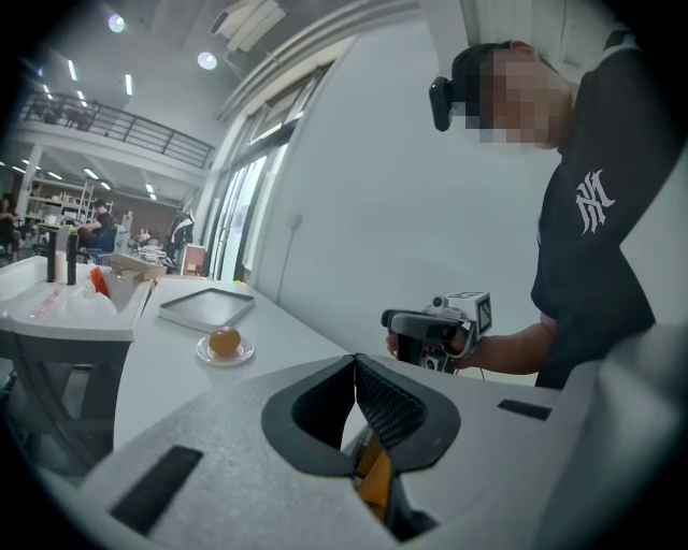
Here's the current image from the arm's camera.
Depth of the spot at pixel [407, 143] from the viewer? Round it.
Close to 64 cm.
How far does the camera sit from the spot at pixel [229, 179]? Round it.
That's 236 cm.
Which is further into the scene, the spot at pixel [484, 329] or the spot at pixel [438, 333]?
The farther one is the spot at pixel [484, 329].
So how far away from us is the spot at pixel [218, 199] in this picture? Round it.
Roughly 247 cm from the viewpoint.
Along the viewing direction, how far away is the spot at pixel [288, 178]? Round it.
Somewhere near 108 cm.
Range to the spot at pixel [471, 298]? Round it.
23 cm or so.
